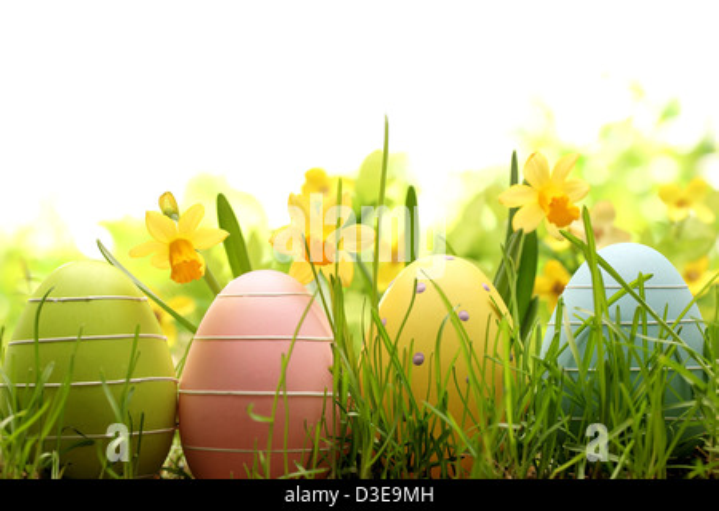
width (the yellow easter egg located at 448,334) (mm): 38
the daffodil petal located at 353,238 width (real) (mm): 8
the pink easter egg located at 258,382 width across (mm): 43
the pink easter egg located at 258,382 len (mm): 60
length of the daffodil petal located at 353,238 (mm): 14
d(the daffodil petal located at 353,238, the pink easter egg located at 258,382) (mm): 59
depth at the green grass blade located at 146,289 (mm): 410
